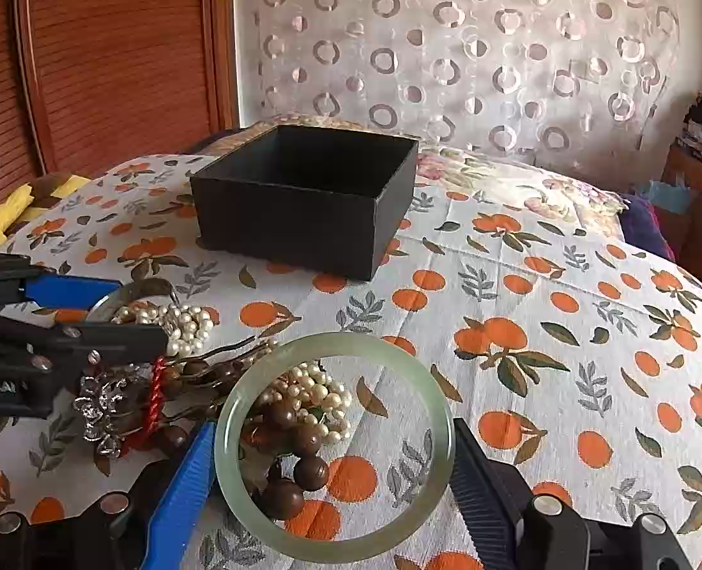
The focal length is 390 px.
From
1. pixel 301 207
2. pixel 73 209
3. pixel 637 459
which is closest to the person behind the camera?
pixel 637 459

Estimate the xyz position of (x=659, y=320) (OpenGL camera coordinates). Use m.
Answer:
(0.231, -0.018, -0.227)

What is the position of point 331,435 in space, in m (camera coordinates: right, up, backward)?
(-0.008, -0.061, -0.152)

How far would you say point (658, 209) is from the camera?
1.330 m

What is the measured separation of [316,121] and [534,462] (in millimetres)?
1440

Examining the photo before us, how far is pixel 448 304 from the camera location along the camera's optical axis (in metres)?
0.229

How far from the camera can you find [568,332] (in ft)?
0.699

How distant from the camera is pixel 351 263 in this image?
235 millimetres

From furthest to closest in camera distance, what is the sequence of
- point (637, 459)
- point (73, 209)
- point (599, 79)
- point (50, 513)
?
point (599, 79) > point (73, 209) > point (637, 459) > point (50, 513)

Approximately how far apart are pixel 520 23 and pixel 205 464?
2.133 metres

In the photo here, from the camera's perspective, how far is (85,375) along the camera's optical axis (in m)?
0.160

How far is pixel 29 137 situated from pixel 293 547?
3.363 ft

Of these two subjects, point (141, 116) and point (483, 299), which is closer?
point (483, 299)

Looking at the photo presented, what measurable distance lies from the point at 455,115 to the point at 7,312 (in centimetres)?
208.5

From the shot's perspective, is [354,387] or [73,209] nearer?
[354,387]

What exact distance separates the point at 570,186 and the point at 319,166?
1.149 m

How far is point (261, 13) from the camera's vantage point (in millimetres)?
1832

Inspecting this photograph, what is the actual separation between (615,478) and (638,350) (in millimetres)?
102

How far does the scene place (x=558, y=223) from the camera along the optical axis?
321 mm

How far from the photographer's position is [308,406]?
0.156m

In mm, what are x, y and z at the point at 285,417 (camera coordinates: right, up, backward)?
(-25, -52, -146)

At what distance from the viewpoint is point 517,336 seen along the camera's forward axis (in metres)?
0.209
